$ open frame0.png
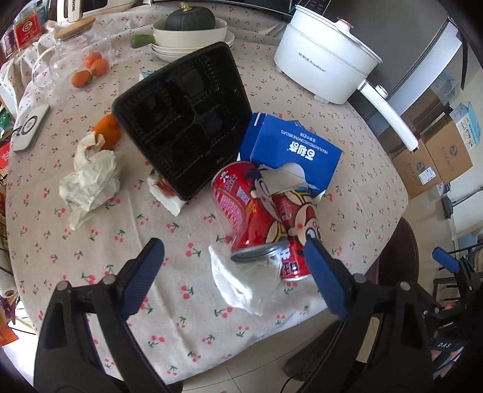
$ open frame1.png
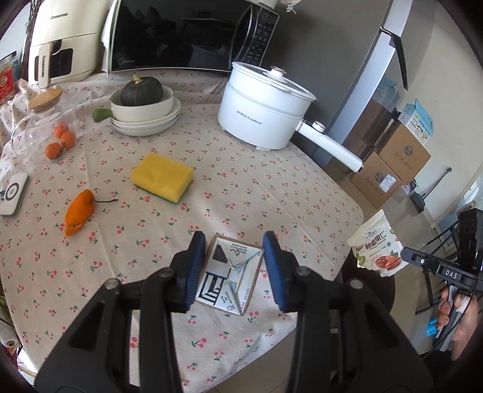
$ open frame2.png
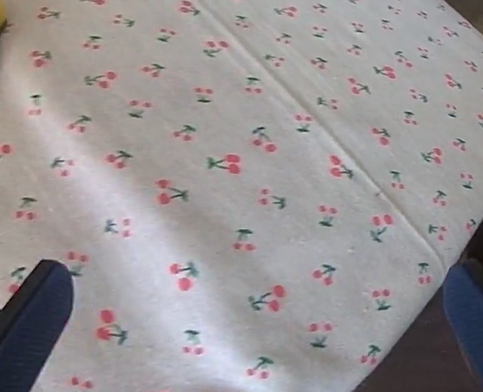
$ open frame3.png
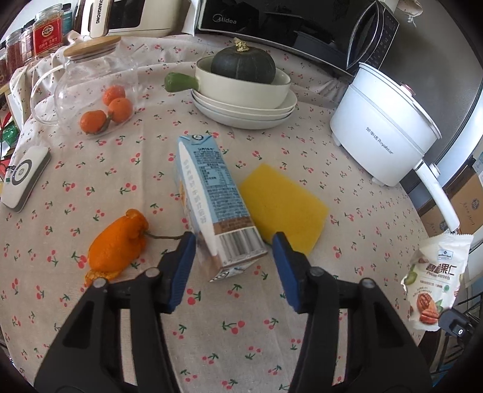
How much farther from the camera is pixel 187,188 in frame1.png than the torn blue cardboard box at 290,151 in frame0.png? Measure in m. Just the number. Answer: 0.133
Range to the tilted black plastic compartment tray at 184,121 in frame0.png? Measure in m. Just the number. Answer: 0.149
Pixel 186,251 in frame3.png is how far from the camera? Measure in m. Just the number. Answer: 0.095
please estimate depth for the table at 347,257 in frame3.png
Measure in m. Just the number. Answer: 0.170
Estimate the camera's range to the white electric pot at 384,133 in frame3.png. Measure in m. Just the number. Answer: 0.225
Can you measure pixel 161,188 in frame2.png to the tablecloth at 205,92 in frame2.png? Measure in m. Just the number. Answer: 0.071
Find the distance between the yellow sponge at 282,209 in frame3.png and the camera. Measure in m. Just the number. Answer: 0.158
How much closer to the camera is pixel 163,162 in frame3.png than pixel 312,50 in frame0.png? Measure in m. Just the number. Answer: 0.067
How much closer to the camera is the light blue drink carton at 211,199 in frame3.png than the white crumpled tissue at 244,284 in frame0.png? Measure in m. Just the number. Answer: 0.022
